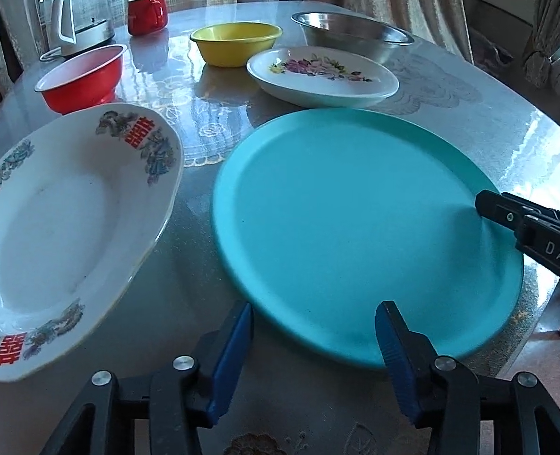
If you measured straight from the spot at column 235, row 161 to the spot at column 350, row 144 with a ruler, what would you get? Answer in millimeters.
approx. 89 millimeters
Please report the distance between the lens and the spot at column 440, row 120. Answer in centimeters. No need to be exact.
approx. 26 centimeters
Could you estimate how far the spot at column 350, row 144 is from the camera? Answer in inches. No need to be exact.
approx. 8 inches
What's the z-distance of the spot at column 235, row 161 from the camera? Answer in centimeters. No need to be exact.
approx. 18 centimeters
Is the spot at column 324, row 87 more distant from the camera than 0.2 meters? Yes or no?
yes
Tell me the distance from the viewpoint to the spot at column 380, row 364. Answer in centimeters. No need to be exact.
approx. 11 centimeters
